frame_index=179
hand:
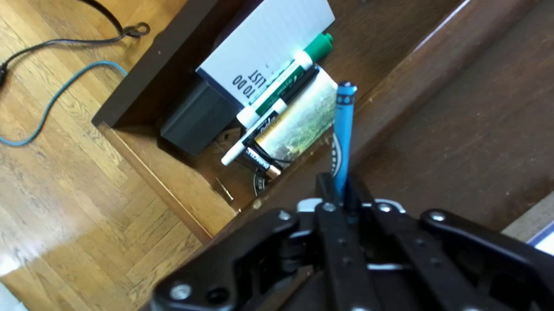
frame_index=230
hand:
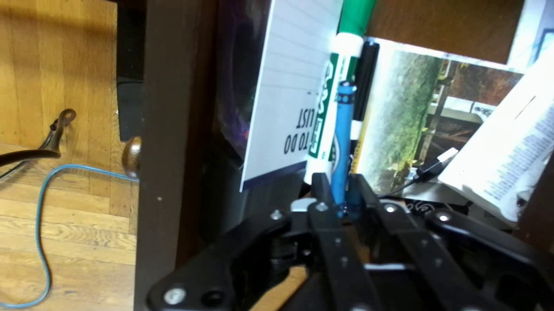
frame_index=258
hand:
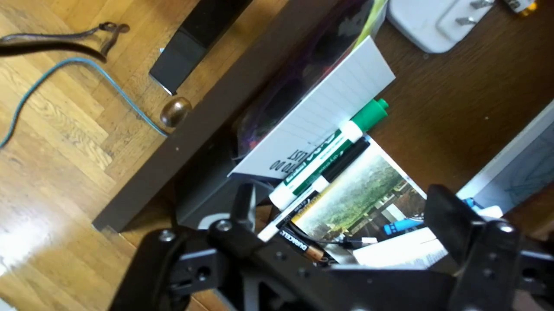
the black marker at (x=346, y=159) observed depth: 25.9 cm
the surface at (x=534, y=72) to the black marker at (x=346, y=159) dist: 15.2 cm
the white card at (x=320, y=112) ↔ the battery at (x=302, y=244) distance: 12.7 cm
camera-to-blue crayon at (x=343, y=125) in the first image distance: 14.8 cm
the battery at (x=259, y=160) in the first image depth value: 33.2 cm
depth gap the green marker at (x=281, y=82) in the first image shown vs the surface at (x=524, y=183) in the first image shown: 10.0 cm
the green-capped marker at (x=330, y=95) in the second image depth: 18.7 cm
